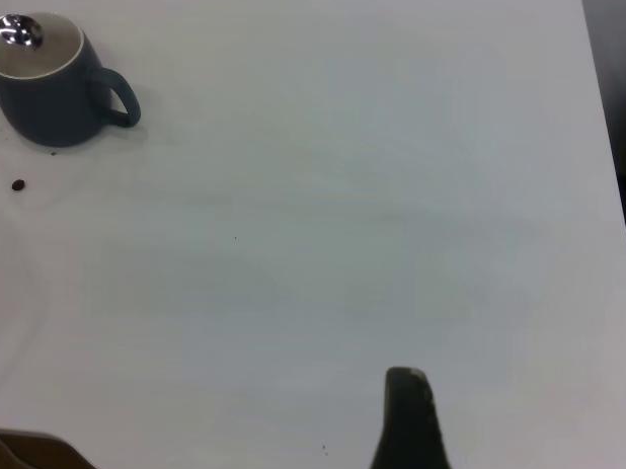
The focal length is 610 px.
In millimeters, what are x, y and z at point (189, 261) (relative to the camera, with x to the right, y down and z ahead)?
(-101, 23, 506)

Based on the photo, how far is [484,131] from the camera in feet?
1.92

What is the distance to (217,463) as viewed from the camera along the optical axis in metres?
0.43

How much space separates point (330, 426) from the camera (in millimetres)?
447

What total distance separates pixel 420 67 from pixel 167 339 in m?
0.36

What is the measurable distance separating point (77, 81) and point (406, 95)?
0.30 metres

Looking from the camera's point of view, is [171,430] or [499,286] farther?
[499,286]

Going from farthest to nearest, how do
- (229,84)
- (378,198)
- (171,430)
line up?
(229,84) → (378,198) → (171,430)

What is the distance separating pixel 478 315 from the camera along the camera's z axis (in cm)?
49.4

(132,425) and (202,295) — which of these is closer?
(132,425)

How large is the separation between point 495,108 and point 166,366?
0.39m

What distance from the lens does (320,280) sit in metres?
0.50

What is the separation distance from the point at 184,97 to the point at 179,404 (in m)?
0.29

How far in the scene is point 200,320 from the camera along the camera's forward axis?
48.2cm

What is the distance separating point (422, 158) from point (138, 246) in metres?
0.26

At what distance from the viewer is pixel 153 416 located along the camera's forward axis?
0.44 metres

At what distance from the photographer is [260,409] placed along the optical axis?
0.45m

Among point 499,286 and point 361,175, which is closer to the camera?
point 499,286

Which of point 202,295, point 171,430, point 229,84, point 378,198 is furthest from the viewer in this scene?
point 229,84

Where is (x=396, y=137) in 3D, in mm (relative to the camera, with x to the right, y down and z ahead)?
(78, -91, 578)

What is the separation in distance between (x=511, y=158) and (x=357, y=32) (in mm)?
207

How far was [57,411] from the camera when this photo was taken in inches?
17.45

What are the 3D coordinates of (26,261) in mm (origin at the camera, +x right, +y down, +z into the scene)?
(-231, 22, 500)
